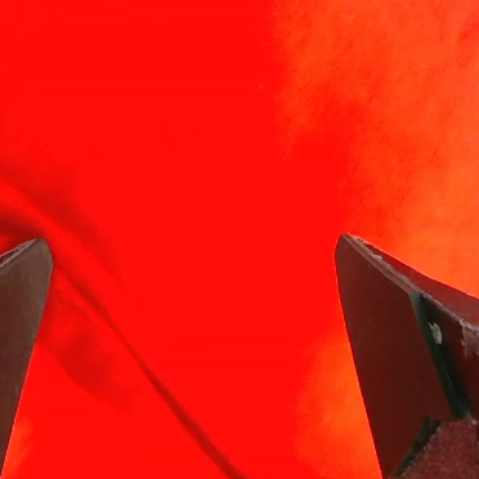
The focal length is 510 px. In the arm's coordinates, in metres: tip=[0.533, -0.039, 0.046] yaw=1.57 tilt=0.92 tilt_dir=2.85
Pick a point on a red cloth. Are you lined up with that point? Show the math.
Red cloth: at (210, 76)
Spot straight below the gripper: (162, 240)
Offset right in the image ≈ 0.016 m
Offset up in the image ≈ 0.058 m
Image right, in the arm's axes = (cos(yaw), sin(yaw)) = (cos(1.57), sin(1.57)) = (0.001, 1.000)
Image up, in the arm's axes = (-sin(yaw), cos(yaw)) = (-1.000, 0.001)
Move = offset right × image right + offset up × image up = 0.016 × (0.001, 1.000) + 0.058 × (-1.000, 0.001) = (-0.058, 0.016) m
Target = tip + move = (0.533, -0.039) + (-0.058, 0.016) = (0.475, -0.023) m
Length of the move = √((-0.058)² + 0.016²) = 0.060 m
Lined up (within 0.02 m)? 0.060 ≥ 0.02, so no
